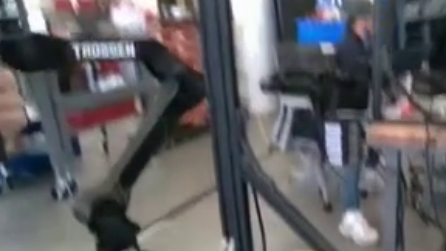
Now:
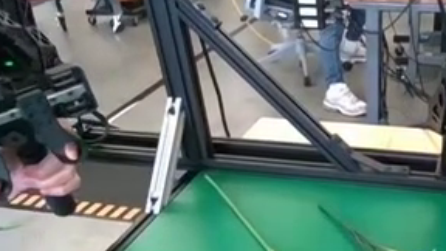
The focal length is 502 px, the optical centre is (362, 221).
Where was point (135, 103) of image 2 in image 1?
[166, 221]
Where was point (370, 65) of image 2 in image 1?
[388, 198]
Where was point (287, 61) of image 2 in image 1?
[308, 188]
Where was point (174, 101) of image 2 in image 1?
[228, 243]
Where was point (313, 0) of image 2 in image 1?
[339, 141]
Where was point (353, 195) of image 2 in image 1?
out of view
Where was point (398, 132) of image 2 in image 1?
out of view
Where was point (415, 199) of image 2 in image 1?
out of view
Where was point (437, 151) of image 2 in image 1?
out of view
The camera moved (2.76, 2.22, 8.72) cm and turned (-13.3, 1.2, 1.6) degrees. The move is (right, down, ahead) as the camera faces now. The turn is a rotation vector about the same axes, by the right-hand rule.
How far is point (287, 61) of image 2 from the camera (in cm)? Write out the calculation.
Same point in image 1: (308, 188)
Lens distortion: small
Corrected for the turn = (308, 188) rotated by (13.3, -1.2, -1.6) degrees = (292, 68)
Disparity in y = 68 - 61 = 7 px, too small to triangulate
Depth ≈ 337.4 cm
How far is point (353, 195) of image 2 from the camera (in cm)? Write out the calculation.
Same point in image 1: out of view, so can't triangulate
Depth ≈ 64.3 cm
